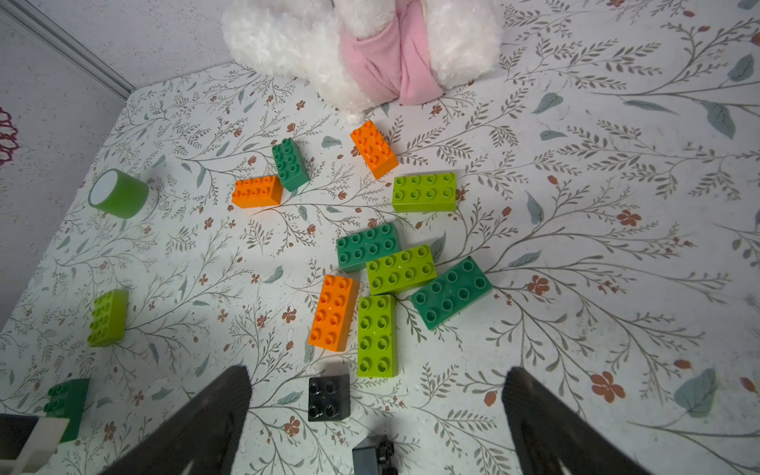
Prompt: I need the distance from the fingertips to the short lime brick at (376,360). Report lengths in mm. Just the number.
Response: 143

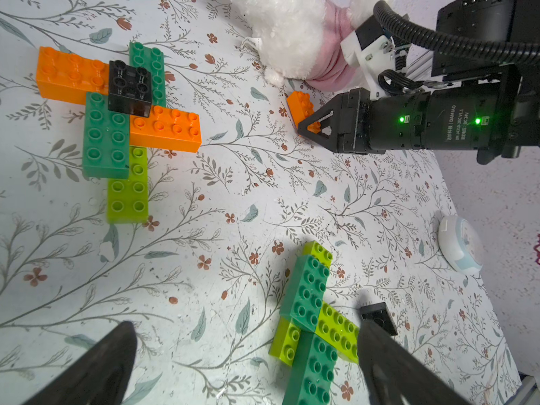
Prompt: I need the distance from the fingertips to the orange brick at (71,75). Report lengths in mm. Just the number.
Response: 229

